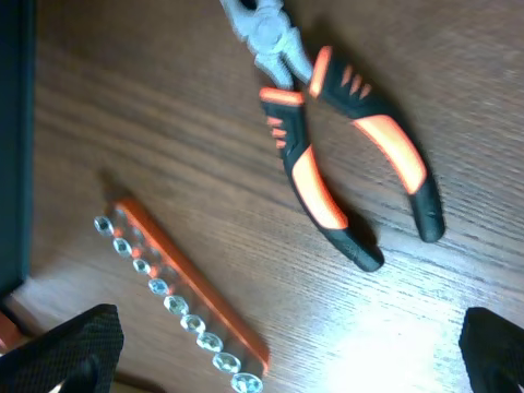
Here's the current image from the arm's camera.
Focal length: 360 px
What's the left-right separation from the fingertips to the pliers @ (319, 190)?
12mm to the right.
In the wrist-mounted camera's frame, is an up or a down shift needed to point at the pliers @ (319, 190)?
Up.
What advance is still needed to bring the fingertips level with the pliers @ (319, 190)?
Roughly 63mm.
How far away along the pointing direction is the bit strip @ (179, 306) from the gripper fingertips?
Roughly 63mm.
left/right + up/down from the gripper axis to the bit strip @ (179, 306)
55mm to the left; 50mm down.
